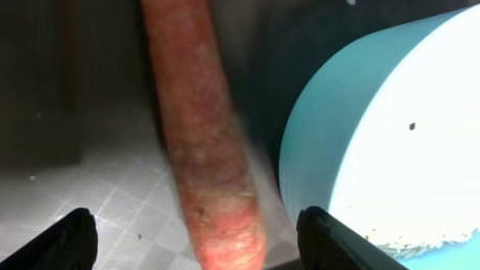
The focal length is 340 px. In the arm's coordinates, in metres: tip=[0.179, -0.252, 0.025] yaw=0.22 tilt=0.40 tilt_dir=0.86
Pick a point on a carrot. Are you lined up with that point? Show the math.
Carrot: at (202, 131)
Going straight down, the gripper lands at: (174, 197)
Gap right in the image ≈ 0.006 m
Gap up in the image ≈ 0.023 m
Image right, in the arm's axes = (cos(yaw), sin(yaw)) = (cos(0.22), sin(0.22)) = (0.976, 0.218)
Image up, in the arm's axes = (-sin(yaw), cos(yaw)) = (-0.218, 0.976)
Move = gap right * image right + gap up * image up = 0.006 * (0.976, 0.218) + 0.023 * (-0.218, 0.976) = (0.001, 0.024) m
New position = tip + move = (0.179, -0.252) + (0.001, 0.024) = (0.180, -0.228) m
Length of the move = sqrt(0.001^2 + 0.024^2) = 0.024 m
Lined up (within 0.02 m)? 0.024 >= 0.02, so no
